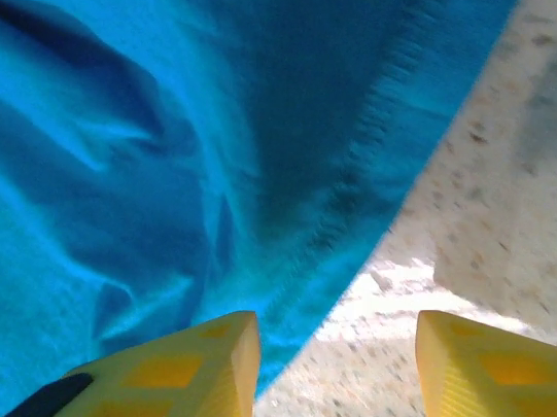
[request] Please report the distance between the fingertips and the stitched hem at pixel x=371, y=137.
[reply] approximately 4.5 cm
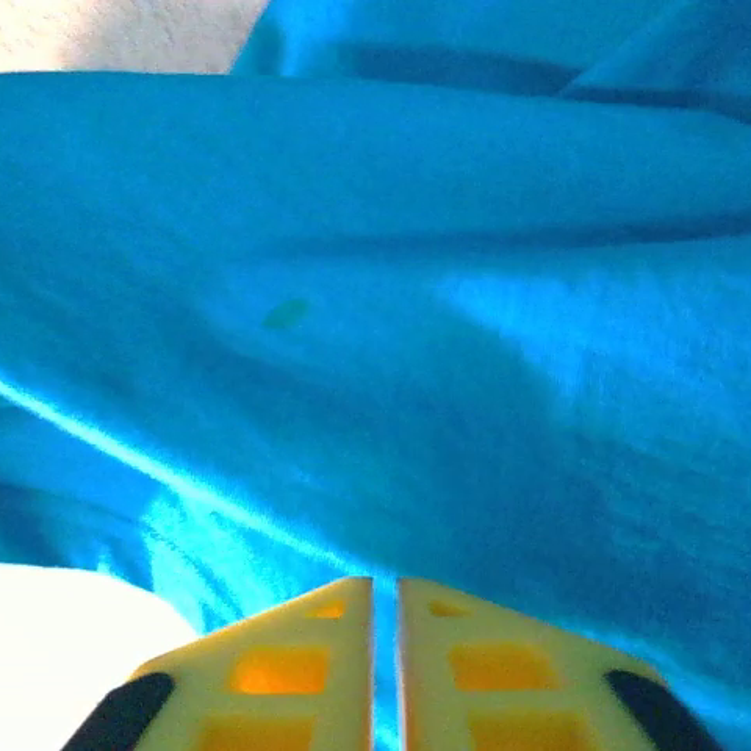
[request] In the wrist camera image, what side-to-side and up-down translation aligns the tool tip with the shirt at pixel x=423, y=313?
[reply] right by 0.7 cm, up by 3.3 cm
